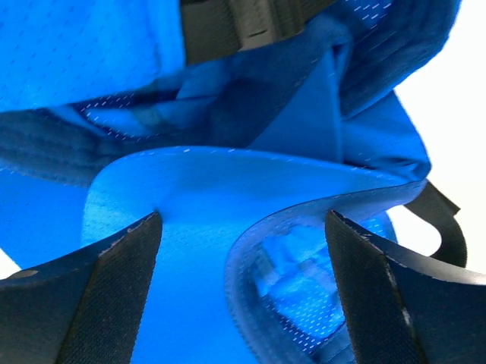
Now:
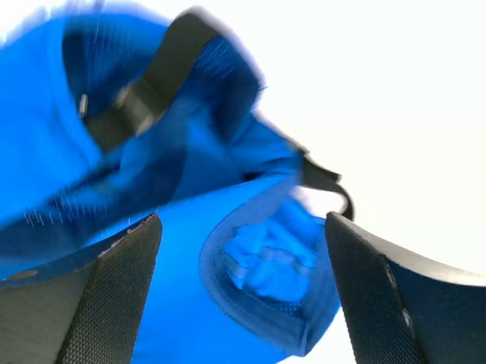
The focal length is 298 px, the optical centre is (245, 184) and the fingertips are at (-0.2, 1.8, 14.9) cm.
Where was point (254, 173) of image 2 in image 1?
[363, 165]
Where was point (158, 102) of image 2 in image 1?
[290, 16]
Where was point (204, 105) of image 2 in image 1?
[348, 45]
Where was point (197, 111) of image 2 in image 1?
[332, 53]
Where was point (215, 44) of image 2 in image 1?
out of view
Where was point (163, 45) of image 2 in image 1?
out of view
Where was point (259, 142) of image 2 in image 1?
[388, 129]
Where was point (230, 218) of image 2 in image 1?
[301, 208]
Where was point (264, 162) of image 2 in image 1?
[385, 158]
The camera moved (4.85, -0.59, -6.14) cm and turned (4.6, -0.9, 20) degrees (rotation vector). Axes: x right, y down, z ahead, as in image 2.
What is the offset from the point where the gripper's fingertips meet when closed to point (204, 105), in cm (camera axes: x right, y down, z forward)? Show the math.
In image 1: (348, 45)
Lens distortion: small
With the camera's turn undone = (348, 45) rotated by (-4.6, 0.9, -20) degrees = (301, 46)
Shift in x = 301 − 204 = 97 px
Pixels from centre = 301 − 245 = 56 px
Depth = (focal length × move right − pixels from centre × move ahead) / shift = (298 × 4.85 − 56 × (-6.14)) / 97 = (1445.3 − (-343.84)) / 97 = 1789.14 / 97 = 18.4 cm
Right of the camera = (x − centre x) × depth / focal length = (204 − 245) × 18.4 / 298 = -2.5 cm
Down from the camera = (y − centre y) × depth / focal length = (105 − 184) × 18.4 / 298 = -4.9 cm
From the fingertips = (right, down, depth) − fingertips = (-2.5, -4.9, 18.4) − (-0.2, 1.8, 14.9) = (-2.3, -6.7, 3.5) cm
Between the fingers? no
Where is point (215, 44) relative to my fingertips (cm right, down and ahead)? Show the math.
In image 1: out of view, so can't triangulate
Depth ≈ 15.5 cm
Right of the camera = (x − centre x) × depth / focal length = (215 − 245) × 15.5 / 298 = -1.6 cm
Down from the camera = (y − centre y) × depth / focal length = (44 − 184) × 15.5 / 298 = -7.3 cm
From the fingertips = (right, down, depth) − fingertips = (-1.6, -7.3, 15.5) − (-0.2, 1.8, 14.9) = (-1.4, -9.1, 0.6) cm
Between the fingers? no
